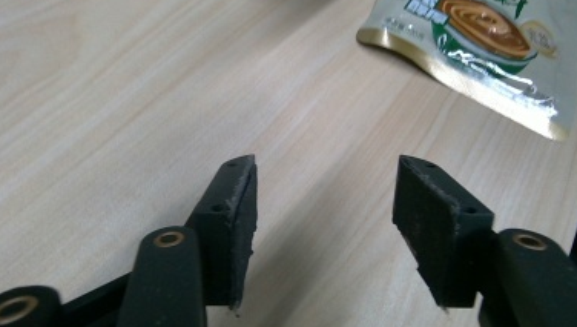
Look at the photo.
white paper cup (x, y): Not visible
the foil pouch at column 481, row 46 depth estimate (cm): 18.0
